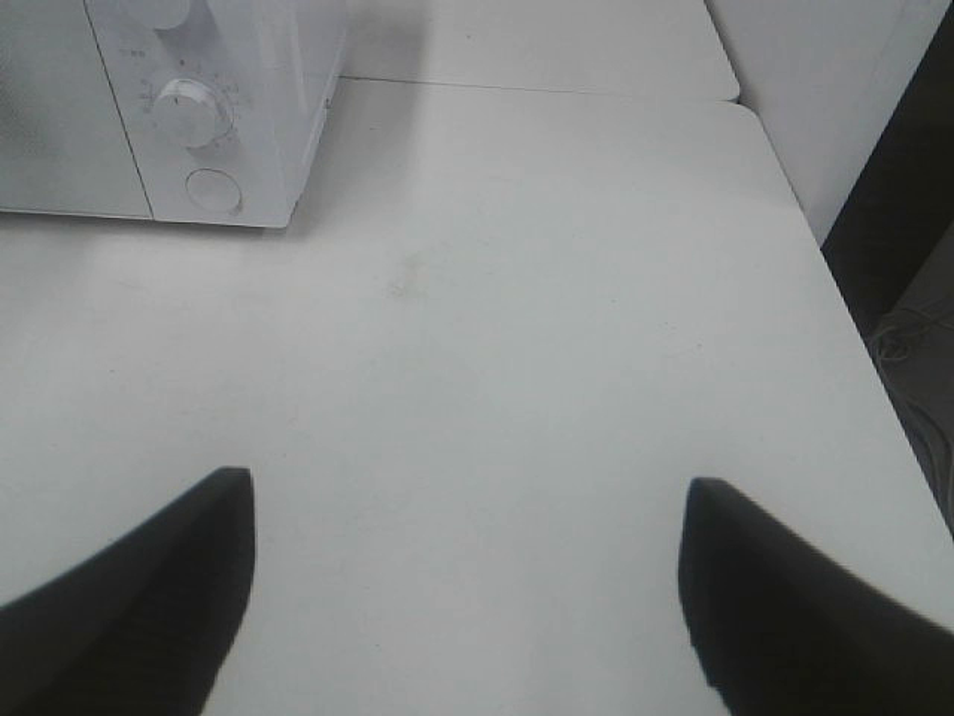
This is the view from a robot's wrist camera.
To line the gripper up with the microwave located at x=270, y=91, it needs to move 12 centimetres to the left.
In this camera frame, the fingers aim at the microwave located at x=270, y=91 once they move up.
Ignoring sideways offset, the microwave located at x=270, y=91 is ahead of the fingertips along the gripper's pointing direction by 38 centimetres.
